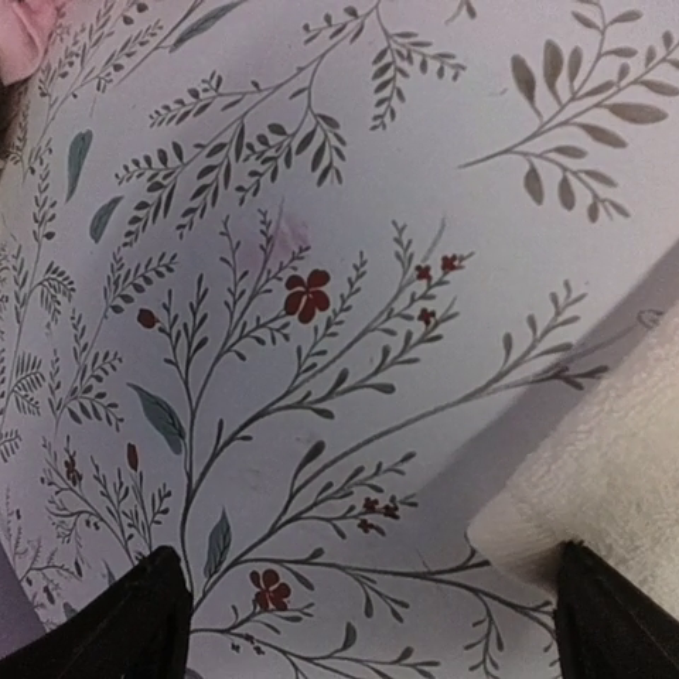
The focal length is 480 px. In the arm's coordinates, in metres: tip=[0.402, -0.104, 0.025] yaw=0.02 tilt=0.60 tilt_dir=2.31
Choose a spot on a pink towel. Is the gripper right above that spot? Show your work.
Pink towel: pixel (20, 24)
Where the gripper would land: (407, 536)
Error right in the picture ~ -0.205 m
Error up in the picture ~ 0.216 m
Picture right, in the arm's axes = (cos(yaw), sin(yaw)) = (cos(0.02), sin(0.02)) = (1.000, 0.020)
Picture up, in the arm's axes = (-sin(yaw), cos(yaw)) = (-0.020, 1.000)
Move = error right * picture right + error up * picture up = -0.205 * (1.000, 0.020) + 0.216 * (-0.020, 1.000) = (-0.209, 0.212) m
New position = tip + move = (0.402, -0.104) + (-0.209, 0.212) = (0.193, 0.108) m
Length of the move = sqrt((-0.209)**2 + 0.212**2) = 0.298 m
Lined up (within 0.02 m)? 0.298 >= 0.02, so no
